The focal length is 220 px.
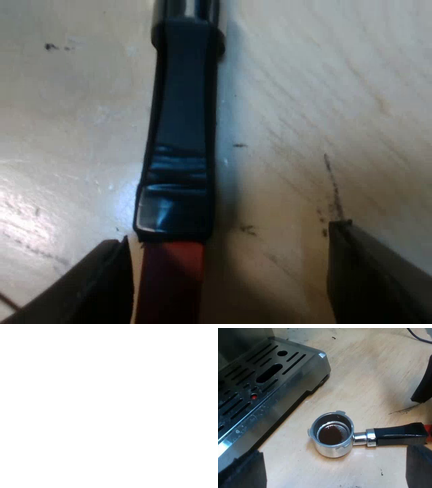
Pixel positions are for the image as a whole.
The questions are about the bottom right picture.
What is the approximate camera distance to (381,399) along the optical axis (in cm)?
39.3

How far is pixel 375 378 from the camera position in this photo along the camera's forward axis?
1.426ft

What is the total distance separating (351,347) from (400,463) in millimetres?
309

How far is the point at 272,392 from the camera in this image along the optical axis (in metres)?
0.334

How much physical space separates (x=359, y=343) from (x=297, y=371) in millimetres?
226

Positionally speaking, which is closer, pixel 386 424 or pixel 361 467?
pixel 361 467

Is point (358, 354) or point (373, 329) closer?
point (358, 354)

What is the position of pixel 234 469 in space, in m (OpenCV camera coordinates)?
(-0.038, 0.026, 0.092)

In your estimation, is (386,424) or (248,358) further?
(248,358)

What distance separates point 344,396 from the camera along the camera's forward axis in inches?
15.86

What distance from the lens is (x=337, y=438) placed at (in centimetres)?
31.0

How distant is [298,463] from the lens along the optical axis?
30.9 cm

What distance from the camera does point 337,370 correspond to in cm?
45.8

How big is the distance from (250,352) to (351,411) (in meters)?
0.212

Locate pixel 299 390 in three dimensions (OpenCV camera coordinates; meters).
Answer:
(-0.042, -0.029, 0.363)

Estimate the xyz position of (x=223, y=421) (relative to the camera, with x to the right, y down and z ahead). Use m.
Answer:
(-0.134, 0.018, 0.295)

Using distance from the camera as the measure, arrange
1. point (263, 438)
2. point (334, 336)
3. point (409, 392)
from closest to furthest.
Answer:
1. point (263, 438)
2. point (409, 392)
3. point (334, 336)

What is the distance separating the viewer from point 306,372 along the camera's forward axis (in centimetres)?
37.3

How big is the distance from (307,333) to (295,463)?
375 mm

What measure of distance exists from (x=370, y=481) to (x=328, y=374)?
0.719 feet

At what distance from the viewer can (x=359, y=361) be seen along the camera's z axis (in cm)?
47.7

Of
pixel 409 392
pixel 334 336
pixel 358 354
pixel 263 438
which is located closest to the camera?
pixel 263 438

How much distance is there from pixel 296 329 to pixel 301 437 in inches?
14.02
